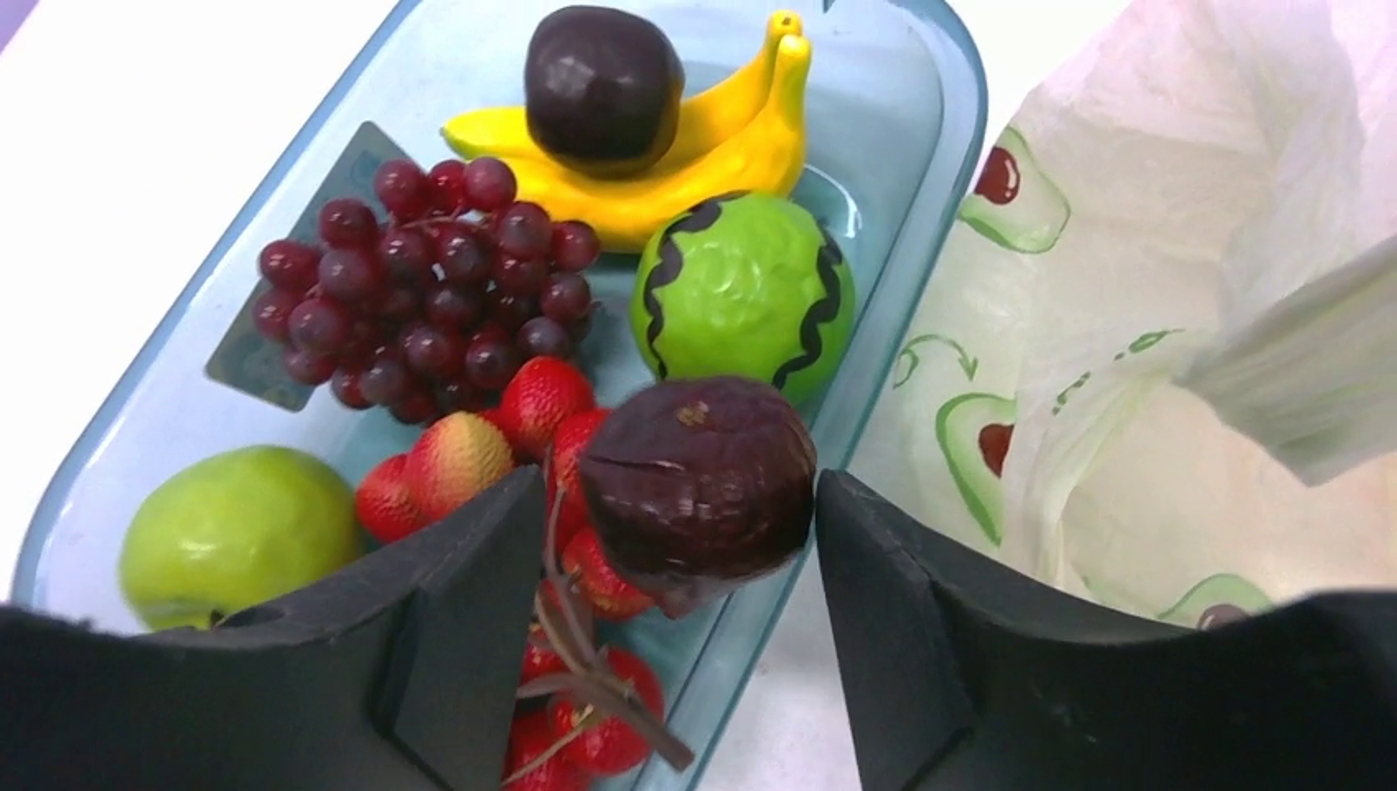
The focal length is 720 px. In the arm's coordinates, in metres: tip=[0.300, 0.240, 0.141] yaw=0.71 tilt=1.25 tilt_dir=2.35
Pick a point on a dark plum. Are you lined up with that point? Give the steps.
Dark plum: pixel (699, 478)
Where the gripper would land if lowered straight down: (678, 482)
Gap right in the image: about 0.008 m
Gap up in the image: about -0.004 m
Image right, in the arm's axes = (cos(yaw), sin(yaw)) = (cos(0.71), sin(0.71)) = (0.758, 0.652)
Image up, in the arm's axes = (-sin(yaw), cos(yaw)) = (-0.652, 0.758)
Move = gap right * image right + gap up * image up = 0.008 * (0.758, 0.652) + (-0.004) * (-0.652, 0.758) = (0.009, 0.002) m
New position = tip + move = (0.300, 0.240) + (0.009, 0.002) = (0.309, 0.242) m
Distance to move = sqrt(0.009^2 + 0.002^2) = 0.009 m
Lined up (within 0.02 m)? 0.009 < 0.02, so yes
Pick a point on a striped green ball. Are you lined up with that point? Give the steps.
Striped green ball: pixel (742, 289)
Where the gripper would land if lowered straight down: (678, 482)
Gap right in the image: about 0.008 m
Gap up in the image: about 0.078 m
Image right, in the arm's axes = (cos(yaw), sin(yaw)) = (cos(0.71), sin(0.71)) = (0.758, 0.652)
Image up, in the arm's axes = (-sin(yaw), cos(yaw)) = (-0.652, 0.758)
Move = gap right * image right + gap up * image up = 0.008 * (0.758, 0.652) + 0.078 * (-0.652, 0.758) = (-0.045, 0.064) m
New position = tip + move = (0.300, 0.240) + (-0.045, 0.064) = (0.255, 0.304) m
Distance to move = sqrt((-0.045)^2 + 0.064^2) = 0.078 m
Lined up (within 0.02 m)? 0.078 >= 0.02, so no
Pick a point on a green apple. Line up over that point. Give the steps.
Green apple: pixel (231, 528)
Where the gripper would land if lowered straight down: (678, 482)
Gap right in the image: about -0.172 m
Gap up in the image: about 0.009 m, after correcting for the viewing angle (in raw pixels, the point is below the landing spot)
Image right, in the arm's axes = (cos(yaw), sin(yaw)) = (cos(0.71), sin(0.71)) = (0.758, 0.652)
Image up, in the arm's axes = (-sin(yaw), cos(yaw)) = (-0.652, 0.758)
Move = gap right * image right + gap up * image up = -0.172 * (0.758, 0.652) + 0.009 * (-0.652, 0.758) = (-0.136, -0.105) m
New position = tip + move = (0.300, 0.240) + (-0.136, -0.105) = (0.164, 0.135) m
Distance to move = sqrt((-0.136)^2 + (-0.105)^2) = 0.172 m
Lined up before moving (within 0.02 m)? 0.172 >= 0.02, so no
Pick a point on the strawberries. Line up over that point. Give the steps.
Strawberries: pixel (468, 454)
Where the gripper would land if lowered straight down: (678, 482)
Gap right in the image: about -0.088 m
Gap up in the image: about 0.032 m
Image right, in the arm's axes = (cos(yaw), sin(yaw)) = (cos(0.71), sin(0.71)) = (0.758, 0.652)
Image up, in the arm's axes = (-sin(yaw), cos(yaw)) = (-0.652, 0.758)
Move = gap right * image right + gap up * image up = -0.088 * (0.758, 0.652) + 0.032 * (-0.652, 0.758) = (-0.088, -0.033) m
New position = tip + move = (0.300, 0.240) + (-0.088, -0.033) = (0.212, 0.207) m
Distance to move = sqrt((-0.088)^2 + (-0.033)^2) = 0.094 m
Lined up before moving (within 0.02 m)? 0.094 >= 0.02, so no
